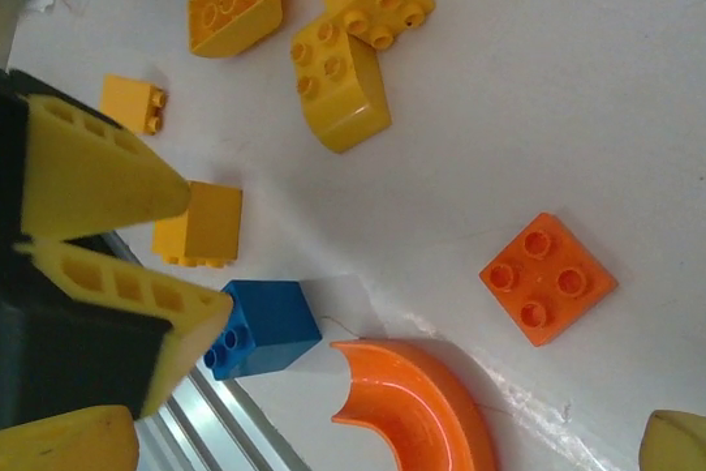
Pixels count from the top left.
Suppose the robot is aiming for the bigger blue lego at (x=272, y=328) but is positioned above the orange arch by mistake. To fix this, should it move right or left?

left

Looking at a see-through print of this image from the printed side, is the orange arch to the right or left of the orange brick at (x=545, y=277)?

left

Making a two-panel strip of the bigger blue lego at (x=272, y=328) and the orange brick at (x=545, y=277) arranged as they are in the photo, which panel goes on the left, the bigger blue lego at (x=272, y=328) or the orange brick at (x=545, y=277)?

the bigger blue lego

